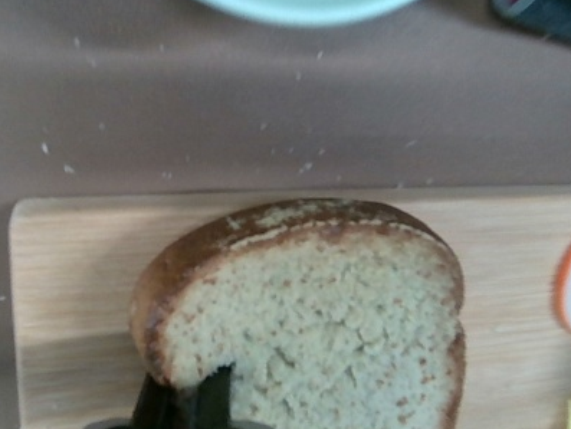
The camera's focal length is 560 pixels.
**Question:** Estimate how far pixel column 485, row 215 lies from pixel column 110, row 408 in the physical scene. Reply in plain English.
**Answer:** Roughly 14.9 cm in a straight line.

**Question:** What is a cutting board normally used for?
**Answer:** It is used as a surface for cutting and preparing food.

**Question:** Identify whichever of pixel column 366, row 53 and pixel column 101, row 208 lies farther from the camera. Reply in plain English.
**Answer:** The farther one is pixel column 366, row 53.

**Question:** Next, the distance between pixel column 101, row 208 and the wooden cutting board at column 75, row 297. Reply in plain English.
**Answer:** About 2.9 cm, straight-line.

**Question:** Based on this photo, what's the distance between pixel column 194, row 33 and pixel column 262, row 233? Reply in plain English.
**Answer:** That's roughly 6.7 cm.

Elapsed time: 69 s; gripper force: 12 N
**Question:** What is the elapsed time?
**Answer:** 69 s

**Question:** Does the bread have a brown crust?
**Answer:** Yes, the bread has a brown crust.

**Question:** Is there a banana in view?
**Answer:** No, there is no banana in view.

